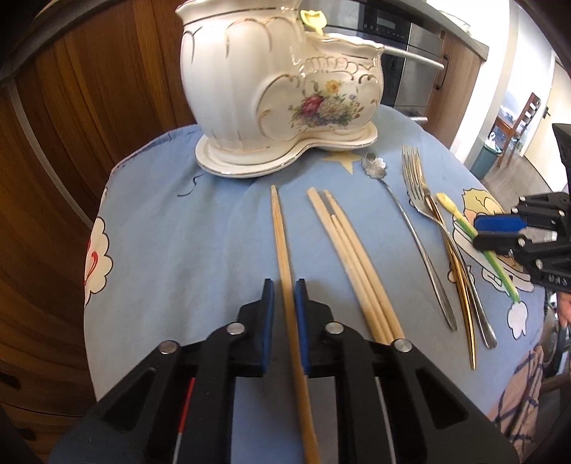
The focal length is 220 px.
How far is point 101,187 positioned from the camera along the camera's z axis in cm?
33.1

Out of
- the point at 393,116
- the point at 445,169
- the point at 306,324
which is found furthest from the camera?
the point at 393,116

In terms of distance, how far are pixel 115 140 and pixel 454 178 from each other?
1.728ft

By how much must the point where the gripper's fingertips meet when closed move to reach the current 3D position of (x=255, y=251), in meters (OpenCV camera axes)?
(-0.017, -0.024, 0.011)

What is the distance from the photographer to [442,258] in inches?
5.43

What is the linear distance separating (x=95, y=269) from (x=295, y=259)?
16.1 cm

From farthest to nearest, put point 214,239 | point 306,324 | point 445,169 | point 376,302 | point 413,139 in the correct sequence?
point 413,139 > point 445,169 > point 214,239 > point 376,302 > point 306,324

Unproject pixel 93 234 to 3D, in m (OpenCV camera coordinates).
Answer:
(-0.172, 0.001, 0.144)

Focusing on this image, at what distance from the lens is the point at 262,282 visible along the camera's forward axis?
0.129 metres

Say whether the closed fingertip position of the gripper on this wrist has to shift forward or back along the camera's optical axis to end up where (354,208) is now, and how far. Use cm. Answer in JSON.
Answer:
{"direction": "forward", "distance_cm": 3.5}

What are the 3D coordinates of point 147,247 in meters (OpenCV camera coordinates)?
(-0.098, 0.010, 0.138)

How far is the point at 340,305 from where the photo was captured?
0.397ft

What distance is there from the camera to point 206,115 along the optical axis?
5.05 inches

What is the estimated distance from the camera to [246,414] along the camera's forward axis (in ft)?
0.278

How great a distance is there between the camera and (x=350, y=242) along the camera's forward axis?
0.146m

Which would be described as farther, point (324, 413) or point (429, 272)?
point (429, 272)

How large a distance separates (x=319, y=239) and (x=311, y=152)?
10.0 cm

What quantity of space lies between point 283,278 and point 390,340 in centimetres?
7.5

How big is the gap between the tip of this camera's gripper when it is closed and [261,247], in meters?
0.032

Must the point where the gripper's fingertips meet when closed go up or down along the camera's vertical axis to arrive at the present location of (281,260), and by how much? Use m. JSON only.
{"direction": "up", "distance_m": 0.019}

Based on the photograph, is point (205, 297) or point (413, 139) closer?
point (205, 297)

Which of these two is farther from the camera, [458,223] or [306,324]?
[458,223]

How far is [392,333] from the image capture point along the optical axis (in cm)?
10.8

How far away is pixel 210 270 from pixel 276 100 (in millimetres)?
115

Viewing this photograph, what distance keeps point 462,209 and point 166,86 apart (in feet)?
1.479

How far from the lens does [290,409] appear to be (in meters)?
0.087

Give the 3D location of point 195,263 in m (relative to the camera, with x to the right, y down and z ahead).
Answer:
(-0.056, 0.019, 0.133)
